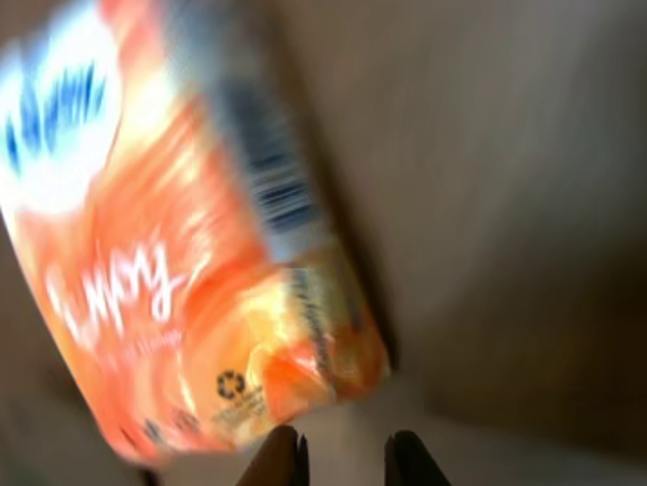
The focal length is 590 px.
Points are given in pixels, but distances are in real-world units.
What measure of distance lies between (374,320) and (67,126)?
6.1cm

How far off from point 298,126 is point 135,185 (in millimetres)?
30

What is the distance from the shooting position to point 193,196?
3.53 inches

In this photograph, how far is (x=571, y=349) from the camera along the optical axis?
0.289 feet

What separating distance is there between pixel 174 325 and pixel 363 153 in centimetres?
4.2

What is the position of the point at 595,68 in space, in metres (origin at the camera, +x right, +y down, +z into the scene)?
(0.037, -0.024, 0.077)

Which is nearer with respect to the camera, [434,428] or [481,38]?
[481,38]

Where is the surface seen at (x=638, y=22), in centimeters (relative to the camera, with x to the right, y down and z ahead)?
(4.1, -2.9, 7.3)

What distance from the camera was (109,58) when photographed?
0.296 ft

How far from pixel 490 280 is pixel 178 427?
0.188 ft

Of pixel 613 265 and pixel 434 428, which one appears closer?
pixel 613 265

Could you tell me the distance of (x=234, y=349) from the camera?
0.303 feet

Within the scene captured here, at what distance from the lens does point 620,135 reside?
78 mm

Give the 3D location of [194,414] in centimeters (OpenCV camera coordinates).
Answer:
(-2.1, 2.8, 9.8)

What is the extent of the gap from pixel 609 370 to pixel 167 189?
0.237 ft

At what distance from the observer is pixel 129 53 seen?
3.50 inches

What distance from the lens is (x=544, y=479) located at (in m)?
0.096

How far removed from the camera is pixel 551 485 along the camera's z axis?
0.312 ft

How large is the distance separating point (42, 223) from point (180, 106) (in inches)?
1.40

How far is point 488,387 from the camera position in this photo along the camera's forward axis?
3.85 inches
